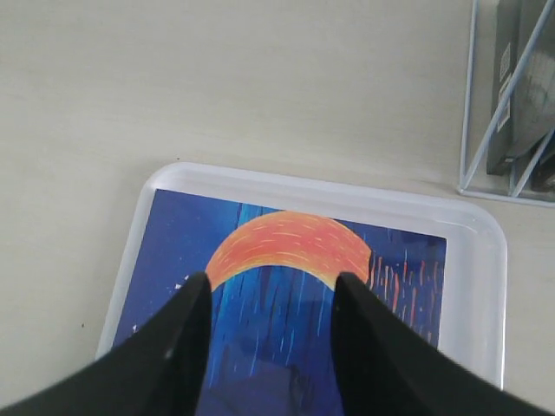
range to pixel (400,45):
348 millimeters
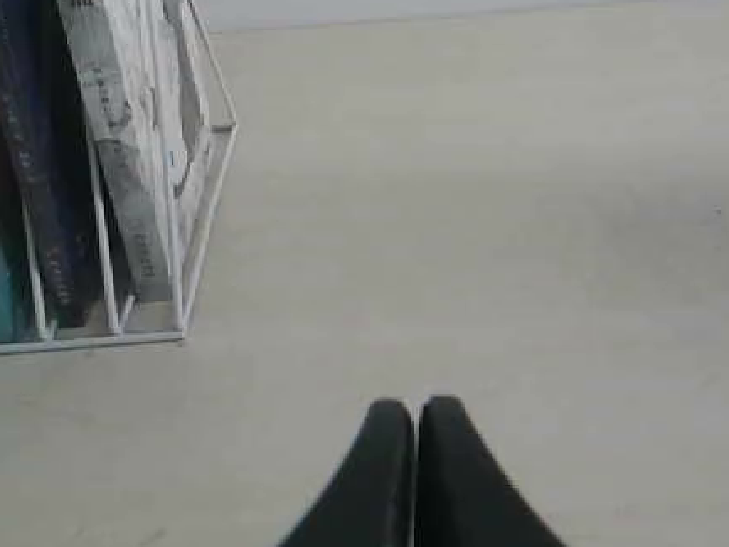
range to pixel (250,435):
341 millimeters
